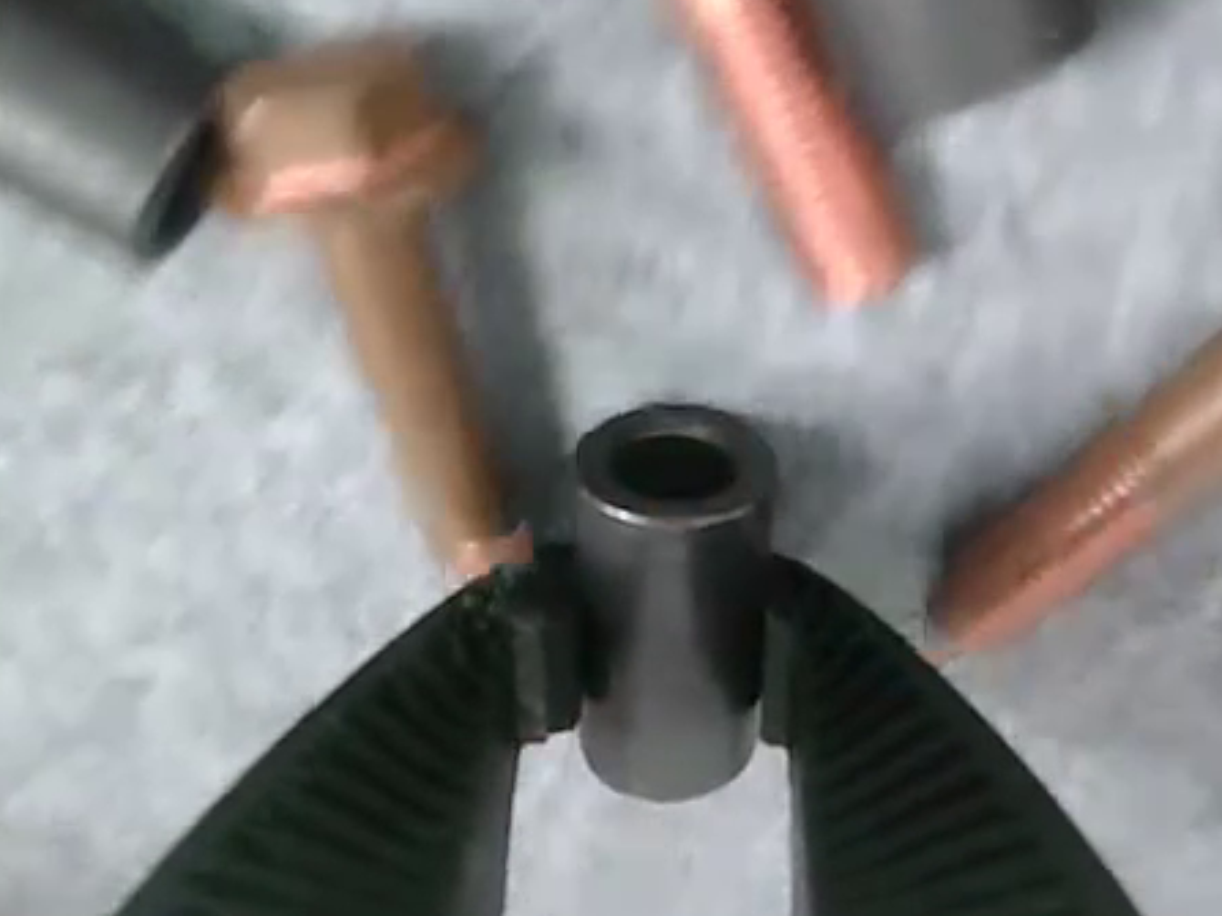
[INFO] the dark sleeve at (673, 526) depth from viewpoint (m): 0.100
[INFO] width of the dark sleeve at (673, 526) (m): 0.016
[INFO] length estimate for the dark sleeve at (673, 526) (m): 0.040
